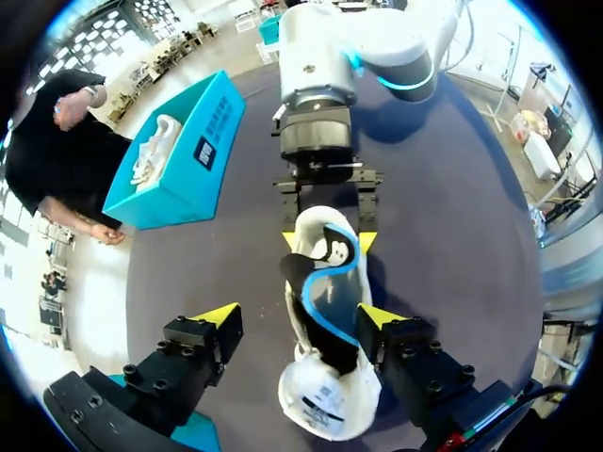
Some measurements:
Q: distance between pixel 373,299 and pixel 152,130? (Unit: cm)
About 71.9cm.
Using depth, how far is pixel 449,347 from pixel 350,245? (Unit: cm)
I get 22.8cm.
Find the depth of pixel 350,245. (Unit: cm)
Roughly 16.9cm.
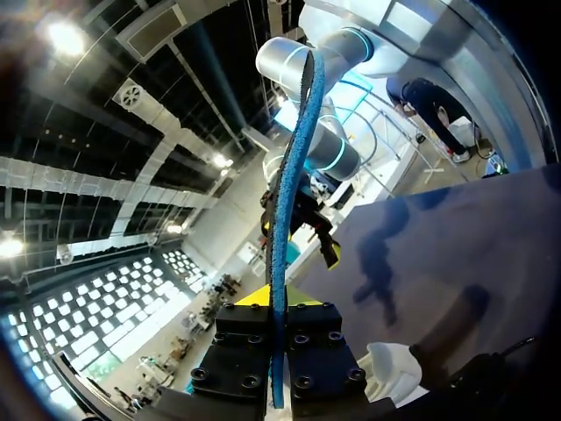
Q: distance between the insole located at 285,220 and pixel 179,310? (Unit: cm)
About 843.7cm.
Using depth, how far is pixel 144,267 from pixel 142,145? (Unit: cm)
I get 543.0cm.
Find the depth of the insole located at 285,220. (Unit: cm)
Roughly 8.4cm.
